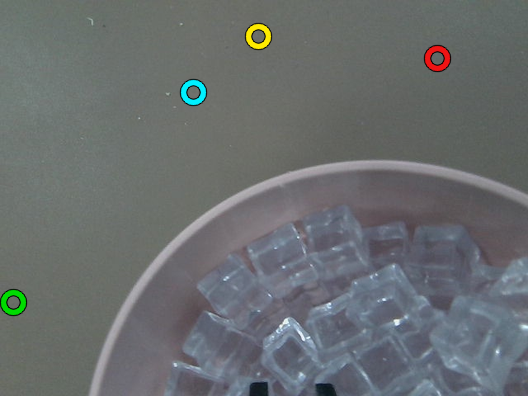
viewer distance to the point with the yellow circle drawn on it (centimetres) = 24.5
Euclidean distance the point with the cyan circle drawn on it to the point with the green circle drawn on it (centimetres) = 18.1
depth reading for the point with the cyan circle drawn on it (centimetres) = 24.8
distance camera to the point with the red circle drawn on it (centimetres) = 22.3
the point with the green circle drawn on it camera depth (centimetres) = 25.1
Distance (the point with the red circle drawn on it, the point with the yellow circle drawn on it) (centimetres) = 10.9
